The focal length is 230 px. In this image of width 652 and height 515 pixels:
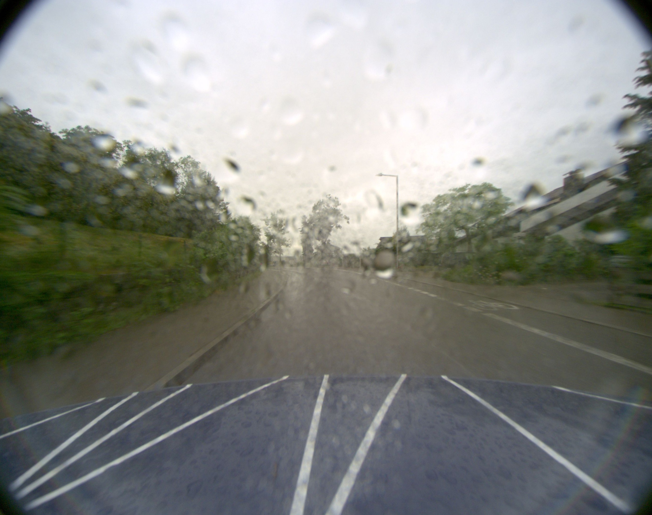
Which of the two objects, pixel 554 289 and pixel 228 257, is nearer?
pixel 554 289

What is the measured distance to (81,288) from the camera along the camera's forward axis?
4.34m

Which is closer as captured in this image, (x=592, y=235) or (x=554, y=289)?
(x=554, y=289)

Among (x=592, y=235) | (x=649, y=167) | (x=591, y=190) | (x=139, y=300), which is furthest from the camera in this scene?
(x=591, y=190)

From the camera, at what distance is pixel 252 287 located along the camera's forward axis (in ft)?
42.6

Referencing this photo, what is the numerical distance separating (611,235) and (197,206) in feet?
98.1

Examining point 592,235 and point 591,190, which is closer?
point 592,235

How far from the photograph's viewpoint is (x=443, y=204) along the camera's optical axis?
62.8 feet

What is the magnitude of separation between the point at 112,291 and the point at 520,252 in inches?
538

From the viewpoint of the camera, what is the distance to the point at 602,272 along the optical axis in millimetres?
8823

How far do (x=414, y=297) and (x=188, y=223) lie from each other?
2200 cm

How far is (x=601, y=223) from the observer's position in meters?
10.7

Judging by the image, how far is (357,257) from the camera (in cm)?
3106

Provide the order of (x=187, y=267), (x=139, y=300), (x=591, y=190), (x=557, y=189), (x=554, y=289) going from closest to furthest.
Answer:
(x=139, y=300)
(x=187, y=267)
(x=554, y=289)
(x=591, y=190)
(x=557, y=189)

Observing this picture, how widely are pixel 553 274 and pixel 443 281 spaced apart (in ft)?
14.2

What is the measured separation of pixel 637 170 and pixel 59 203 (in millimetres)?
26198

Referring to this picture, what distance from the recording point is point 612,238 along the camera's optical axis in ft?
32.0

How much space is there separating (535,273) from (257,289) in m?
12.5

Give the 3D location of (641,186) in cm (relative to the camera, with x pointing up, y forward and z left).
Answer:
(324, 1018, -1395)

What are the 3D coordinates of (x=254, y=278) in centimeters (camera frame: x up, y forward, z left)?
(-133, 1647, 521)

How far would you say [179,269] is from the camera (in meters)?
7.21

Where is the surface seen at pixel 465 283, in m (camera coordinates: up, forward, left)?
(-1.09, 10.76, -6.48)

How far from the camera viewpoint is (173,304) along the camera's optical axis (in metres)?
6.62
